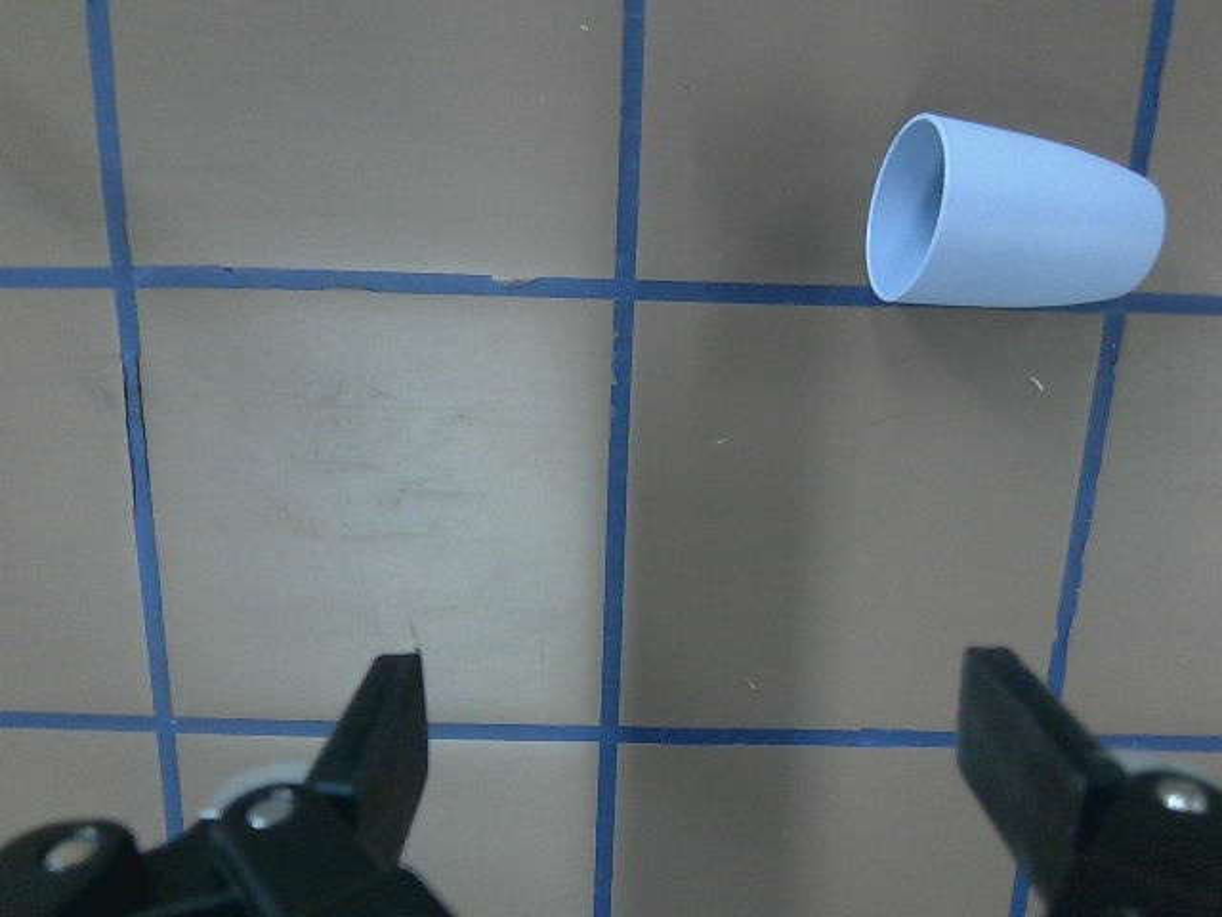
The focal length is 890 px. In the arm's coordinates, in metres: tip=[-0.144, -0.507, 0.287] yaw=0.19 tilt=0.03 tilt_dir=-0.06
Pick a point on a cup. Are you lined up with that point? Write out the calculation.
Cup: pixel (999, 218)
Where the gripper would land: (644, 409)
Error right in the image ≈ 0.135 m
Error up in the image ≈ 0.085 m
Image right, in the arm's axes = (cos(yaw), sin(yaw)) = (cos(0.19), sin(0.19)) = (0.982, 0.189)
Image up, in the arm's axes = (-sin(yaw), cos(yaw)) = (-0.189, 0.982)
Move = error right × image right + error up × image up = 0.135 × (0.982, 0.189) + 0.085 × (-0.189, 0.982) = (0.117, 0.109) m
Goal = tip + move = (-0.144, -0.507) + (0.117, 0.109) = (-0.027, -0.398) m
Length of the move = √(0.117² + 0.109²) = 0.160 m
Lined up (within 0.02 m)? 0.160 ≥ 0.02, so no
